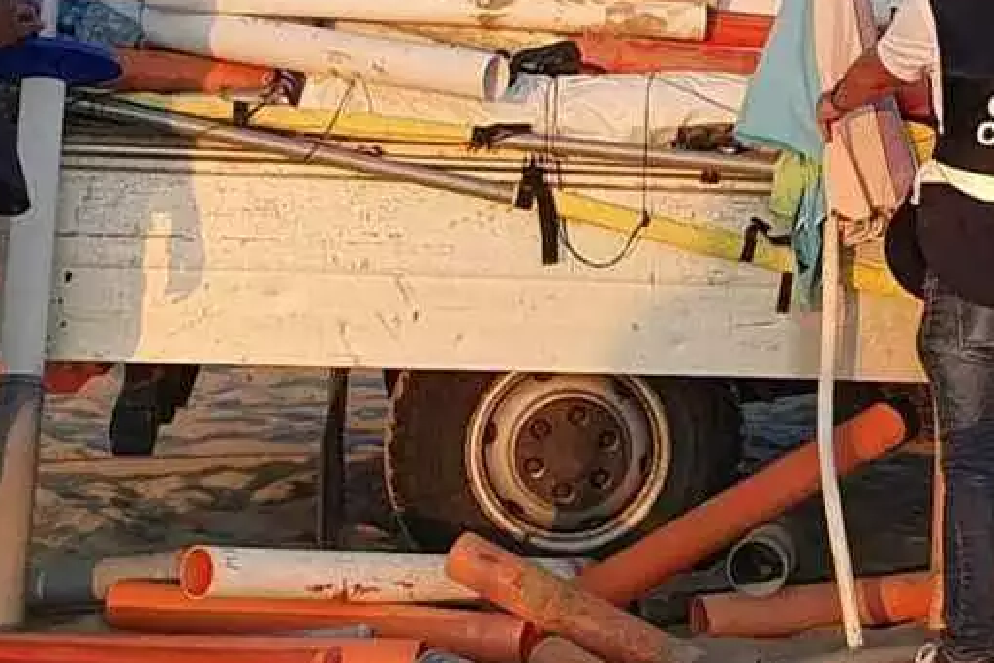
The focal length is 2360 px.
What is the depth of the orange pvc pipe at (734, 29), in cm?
635.5
